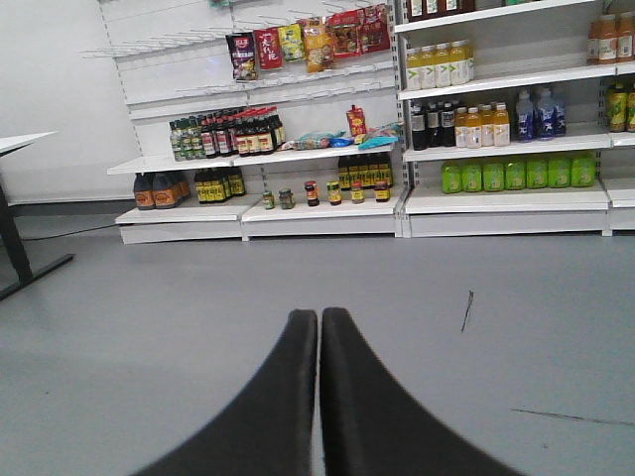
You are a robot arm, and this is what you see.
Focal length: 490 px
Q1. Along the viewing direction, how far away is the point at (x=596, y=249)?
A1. 204.3 centimetres from the camera.

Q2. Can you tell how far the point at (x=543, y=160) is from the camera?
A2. Around 230.7 centimetres.

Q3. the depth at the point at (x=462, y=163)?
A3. About 244.6 centimetres from the camera.

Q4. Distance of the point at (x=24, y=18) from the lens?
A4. Maybe 314.7 centimetres.

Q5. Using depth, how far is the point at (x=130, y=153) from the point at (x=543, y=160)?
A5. Around 253.5 centimetres, point to point.

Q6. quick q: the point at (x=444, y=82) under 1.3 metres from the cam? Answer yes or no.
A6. No.

